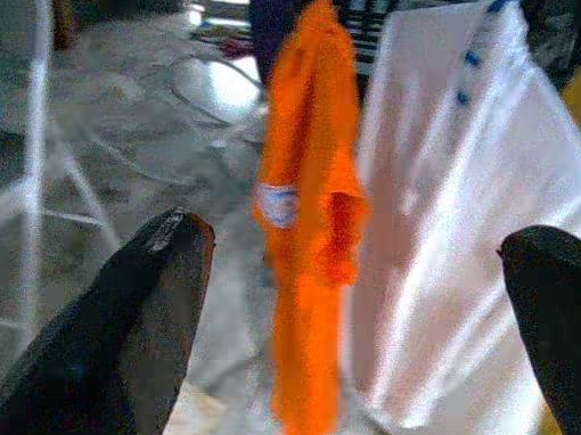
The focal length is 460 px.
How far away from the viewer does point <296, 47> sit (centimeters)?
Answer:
Approximately 41.7 cm.
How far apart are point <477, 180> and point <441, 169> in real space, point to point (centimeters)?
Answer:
Approximately 4.5 cm.
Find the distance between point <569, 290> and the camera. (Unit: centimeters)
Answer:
Approximately 7.6 cm.
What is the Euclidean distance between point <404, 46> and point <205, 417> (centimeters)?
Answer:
Approximately 72.6 cm.
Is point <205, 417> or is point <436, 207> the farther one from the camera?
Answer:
Point <205, 417>.
